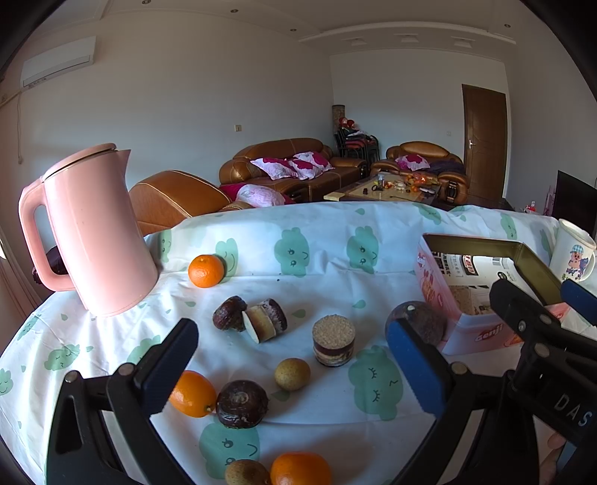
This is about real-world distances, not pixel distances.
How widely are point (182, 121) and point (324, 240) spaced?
246.3cm

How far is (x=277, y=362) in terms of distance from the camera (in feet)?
0.58

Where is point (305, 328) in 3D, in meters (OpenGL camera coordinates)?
(0.013, -0.070, -0.210)

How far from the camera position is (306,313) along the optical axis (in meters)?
0.23

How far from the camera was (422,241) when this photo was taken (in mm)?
240

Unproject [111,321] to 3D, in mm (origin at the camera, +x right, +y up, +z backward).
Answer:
(-238, -88, -221)

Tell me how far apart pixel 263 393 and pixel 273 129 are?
11.215 feet

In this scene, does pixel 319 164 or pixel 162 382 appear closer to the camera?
pixel 162 382

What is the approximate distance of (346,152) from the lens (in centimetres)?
374.7

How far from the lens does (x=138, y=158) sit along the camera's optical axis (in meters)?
1.70

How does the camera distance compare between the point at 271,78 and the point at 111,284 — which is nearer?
the point at 111,284

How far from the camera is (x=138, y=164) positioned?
1.72 metres

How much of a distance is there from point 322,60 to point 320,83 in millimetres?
600

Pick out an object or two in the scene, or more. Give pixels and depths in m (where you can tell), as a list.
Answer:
- orange (206, 271): 0.270 m
- pink kettle (93, 231)
- small yellow-brown fruit (292, 374): 0.148 m
- dark muffin (241, 403): 0.124 m
- layered cake cup (333, 340): 0.162 m

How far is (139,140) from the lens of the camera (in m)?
1.63

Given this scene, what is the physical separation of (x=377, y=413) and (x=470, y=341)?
101mm

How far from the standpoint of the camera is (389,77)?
3.02 m

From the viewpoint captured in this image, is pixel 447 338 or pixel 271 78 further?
pixel 271 78
